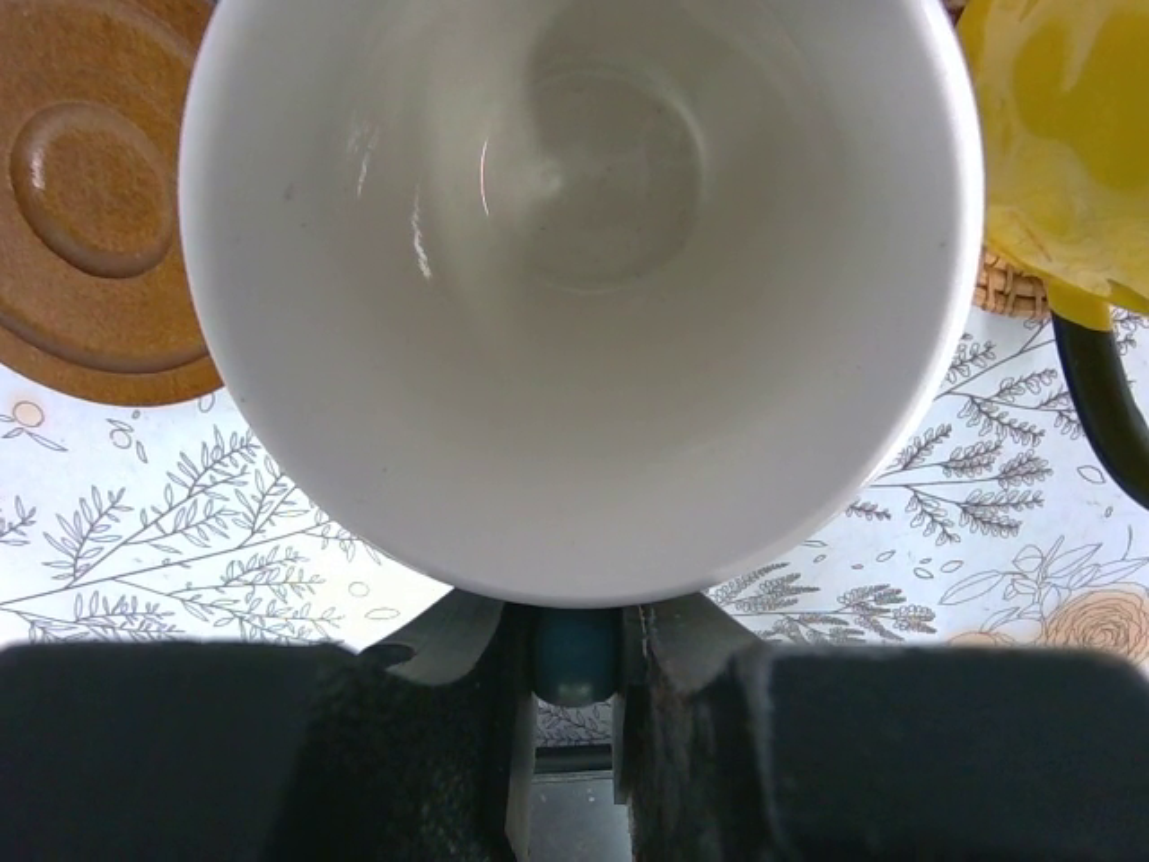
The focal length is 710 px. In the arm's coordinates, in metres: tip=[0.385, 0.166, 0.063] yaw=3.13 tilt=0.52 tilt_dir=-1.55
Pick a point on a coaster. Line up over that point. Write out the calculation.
Coaster: at (97, 315)
Spot straight below the gripper: (577, 526)
Offset right in the picture ≈ -0.125 m
Offset up in the picture ≈ 0.038 m
Picture right, in the arm's axes = (cos(yaw), sin(yaw)) = (cos(3.13), sin(3.13)) = (-1.000, 0.012)
Picture up, in the arm's axes = (-sin(yaw), cos(yaw)) = (-0.012, -1.000)
Move = offset right * picture right + offset up * picture up = -0.125 * (-1.000, 0.012) + 0.038 * (-0.012, -1.000) = (0.125, -0.040) m
Target = tip + move = (0.385, 0.166) + (0.125, -0.040) = (0.510, 0.126) m
Length of the move = sqrt(0.125^2 + (-0.040)^2) = 0.131 m
Lined up before the move (within 0.02 m)? 0.131 >= 0.02, so no
